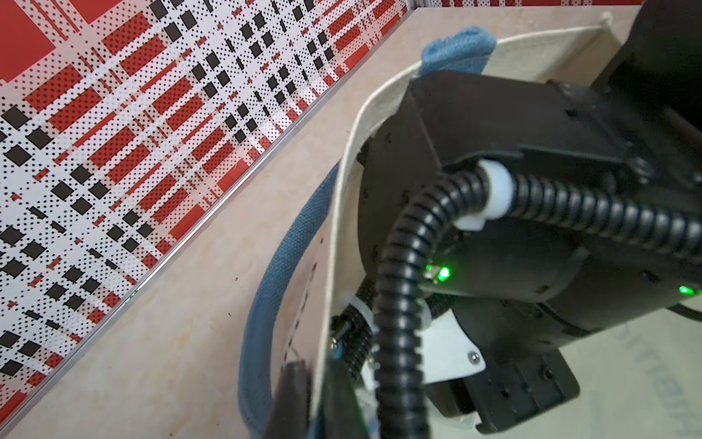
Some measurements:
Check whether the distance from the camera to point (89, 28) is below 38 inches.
Yes
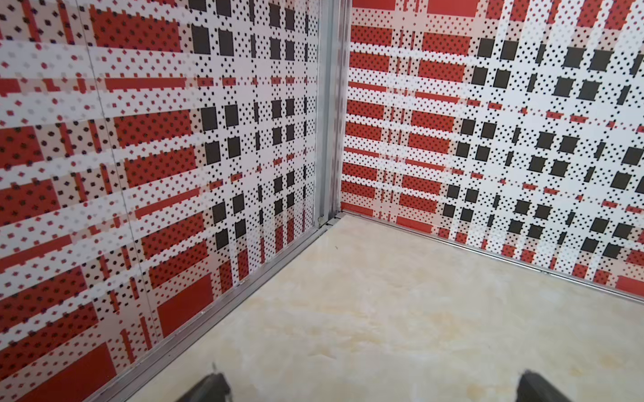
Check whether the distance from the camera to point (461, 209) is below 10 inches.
No
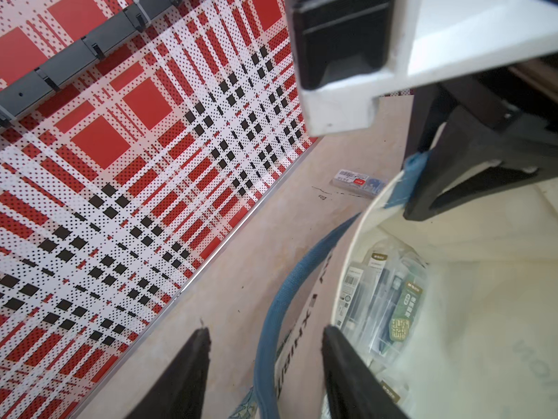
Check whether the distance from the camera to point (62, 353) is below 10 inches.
No
